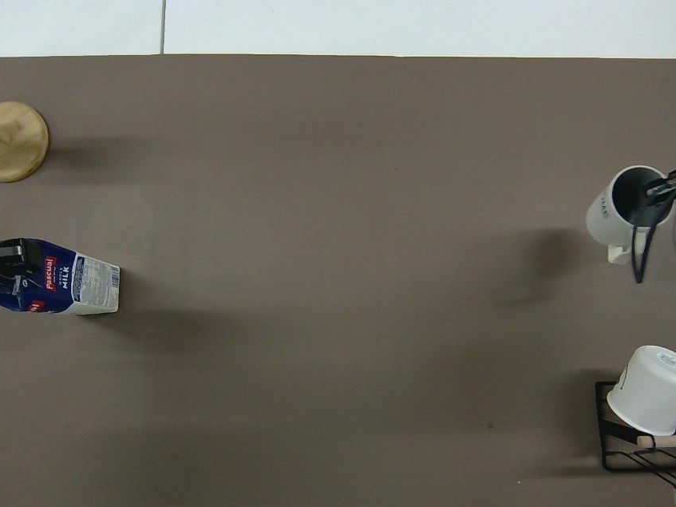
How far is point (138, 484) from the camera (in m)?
0.813
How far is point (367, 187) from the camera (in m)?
0.876
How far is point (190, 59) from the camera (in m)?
0.894
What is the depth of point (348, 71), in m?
0.890
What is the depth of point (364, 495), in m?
0.819
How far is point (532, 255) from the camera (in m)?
0.861
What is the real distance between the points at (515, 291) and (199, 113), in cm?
58.2
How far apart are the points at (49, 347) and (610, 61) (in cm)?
100.0
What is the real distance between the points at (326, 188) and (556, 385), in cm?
47.5
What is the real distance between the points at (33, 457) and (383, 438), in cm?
52.7
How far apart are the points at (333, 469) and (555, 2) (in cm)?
84.0
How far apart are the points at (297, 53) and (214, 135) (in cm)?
19.1
